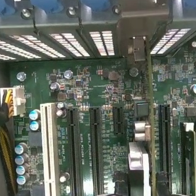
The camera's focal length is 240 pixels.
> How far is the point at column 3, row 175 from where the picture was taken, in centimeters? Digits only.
22.1
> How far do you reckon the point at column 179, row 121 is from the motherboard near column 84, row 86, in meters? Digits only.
0.091
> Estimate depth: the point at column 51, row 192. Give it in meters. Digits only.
0.214
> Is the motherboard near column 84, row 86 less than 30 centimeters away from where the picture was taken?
Yep
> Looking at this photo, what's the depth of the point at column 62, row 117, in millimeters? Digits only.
221
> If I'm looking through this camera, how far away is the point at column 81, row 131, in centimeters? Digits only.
22.3
